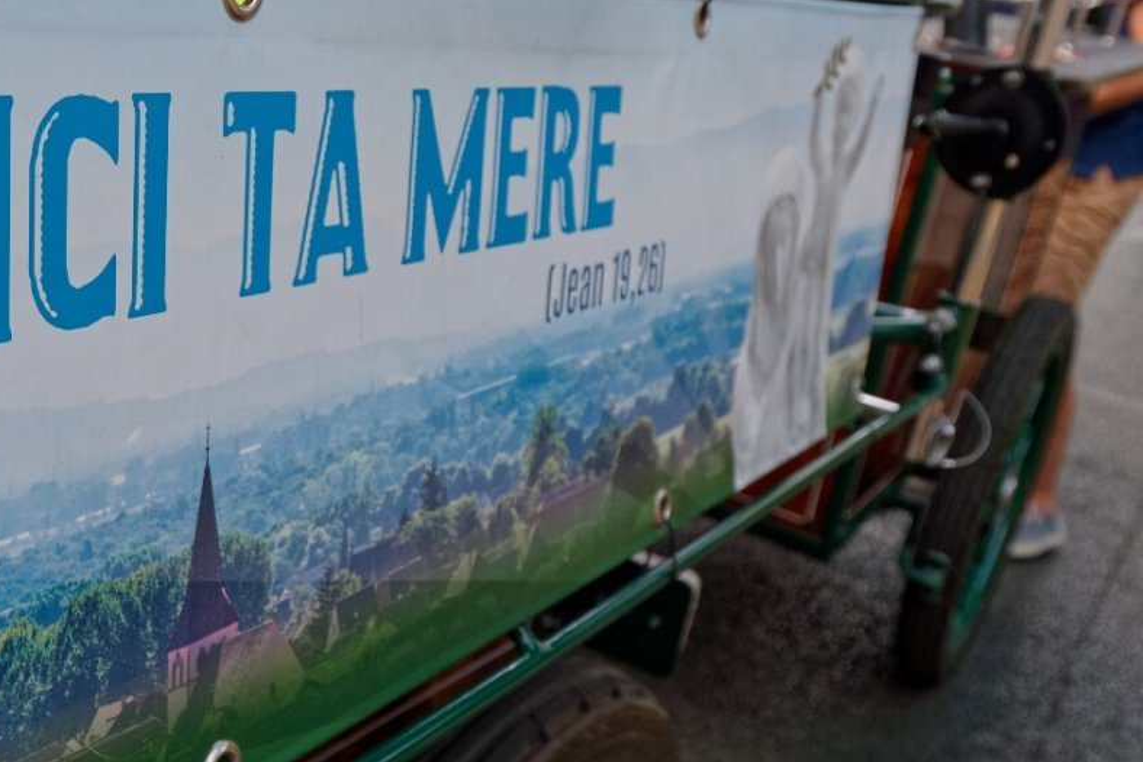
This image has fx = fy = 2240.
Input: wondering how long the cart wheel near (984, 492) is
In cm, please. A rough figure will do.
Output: Approx. 54cm
